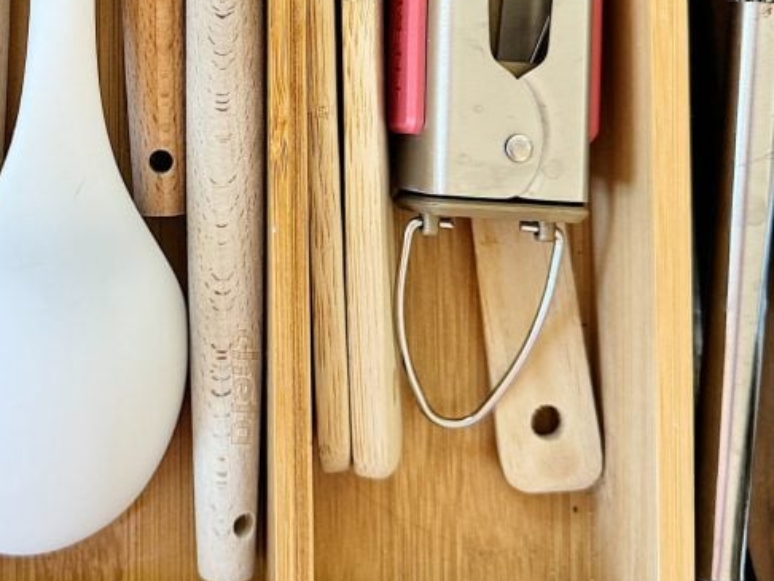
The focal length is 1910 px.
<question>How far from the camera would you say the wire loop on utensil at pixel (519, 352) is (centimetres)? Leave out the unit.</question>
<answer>44.6</answer>
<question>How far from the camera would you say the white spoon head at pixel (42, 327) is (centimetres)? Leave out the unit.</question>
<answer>41.8</answer>
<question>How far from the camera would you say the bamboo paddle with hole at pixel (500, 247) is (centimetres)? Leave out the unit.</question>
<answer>45.7</answer>
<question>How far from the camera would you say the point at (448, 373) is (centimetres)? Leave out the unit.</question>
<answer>46.2</answer>
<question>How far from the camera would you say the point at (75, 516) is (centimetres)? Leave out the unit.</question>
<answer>42.1</answer>
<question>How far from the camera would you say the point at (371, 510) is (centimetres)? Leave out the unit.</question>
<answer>46.1</answer>
